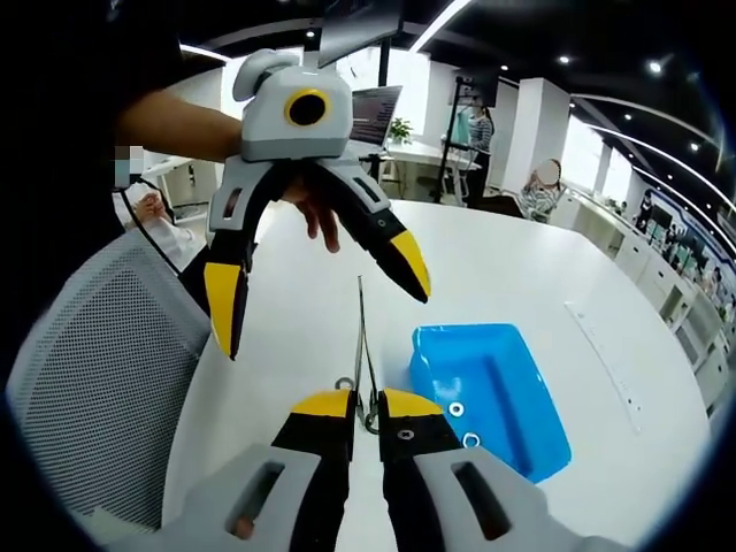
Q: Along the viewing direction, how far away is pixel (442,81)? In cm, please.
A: approximately 297.9 cm
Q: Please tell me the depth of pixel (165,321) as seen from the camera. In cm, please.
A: approximately 19.8 cm
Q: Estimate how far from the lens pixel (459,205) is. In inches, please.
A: approximately 86.3 in
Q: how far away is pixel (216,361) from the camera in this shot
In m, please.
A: approximately 0.219 m
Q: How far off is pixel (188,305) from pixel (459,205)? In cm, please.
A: approximately 237.6 cm
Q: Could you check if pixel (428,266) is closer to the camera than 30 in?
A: yes
